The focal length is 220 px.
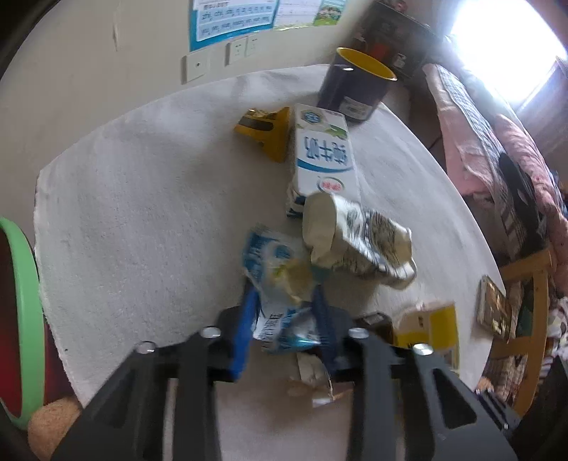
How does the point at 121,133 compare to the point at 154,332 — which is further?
the point at 121,133

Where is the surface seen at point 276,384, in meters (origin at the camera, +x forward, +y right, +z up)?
(0.132, -0.006, -0.105)

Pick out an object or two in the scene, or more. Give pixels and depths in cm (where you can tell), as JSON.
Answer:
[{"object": "green-rimmed red bin", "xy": [21, 301]}, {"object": "dark blue mug", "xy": [355, 89], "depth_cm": 20.5}, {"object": "round white table", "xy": [142, 213], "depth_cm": 15.3}, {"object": "milk carton", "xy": [323, 156], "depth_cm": 16.4}, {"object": "small yellow wrapper", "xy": [266, 131], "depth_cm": 17.5}]

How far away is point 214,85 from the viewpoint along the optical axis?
22.6cm

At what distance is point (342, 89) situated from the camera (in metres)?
0.212

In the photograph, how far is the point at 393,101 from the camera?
48.11 inches

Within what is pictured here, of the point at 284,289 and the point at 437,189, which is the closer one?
the point at 284,289

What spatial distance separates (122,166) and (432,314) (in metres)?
0.302

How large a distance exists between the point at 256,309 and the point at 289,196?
0.092 metres

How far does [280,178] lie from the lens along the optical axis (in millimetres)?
193

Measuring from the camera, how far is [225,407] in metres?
0.118

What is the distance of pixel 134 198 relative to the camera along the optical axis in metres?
0.155

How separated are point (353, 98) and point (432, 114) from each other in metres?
1.204

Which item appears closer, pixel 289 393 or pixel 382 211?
pixel 289 393

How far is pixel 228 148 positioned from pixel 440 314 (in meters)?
0.235

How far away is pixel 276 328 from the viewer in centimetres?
10.9

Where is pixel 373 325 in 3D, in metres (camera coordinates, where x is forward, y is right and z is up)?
(0.138, 0.064, -0.062)

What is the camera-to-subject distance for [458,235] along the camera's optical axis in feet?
0.769
